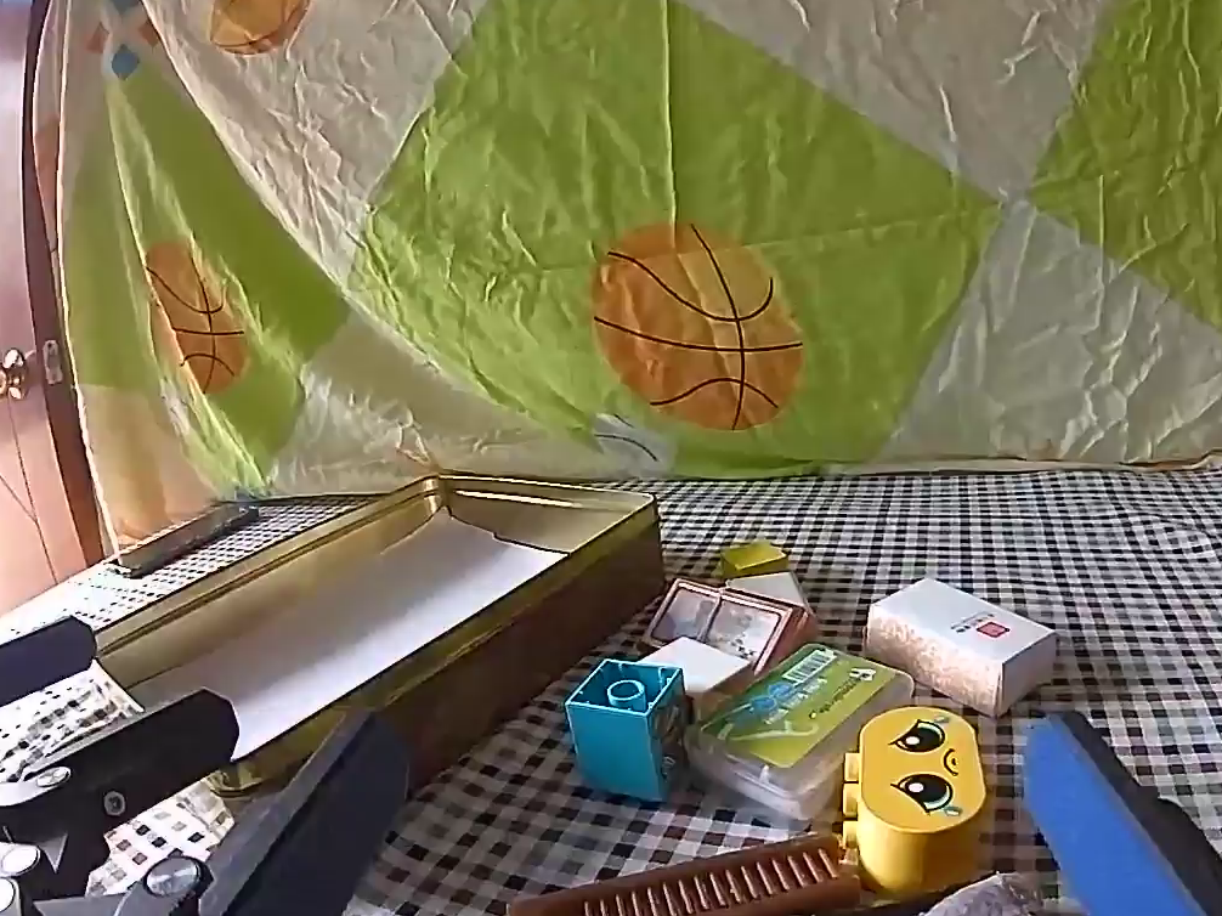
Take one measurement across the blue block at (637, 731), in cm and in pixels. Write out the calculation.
Physical span ≈ 4.0 cm
Opposite edges: (568, 720), (682, 738)
Span in the image = √((682 − 568)² + (738 − 720)²) = 115 px
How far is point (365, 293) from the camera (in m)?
0.58
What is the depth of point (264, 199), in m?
0.57
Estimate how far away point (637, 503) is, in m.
0.42
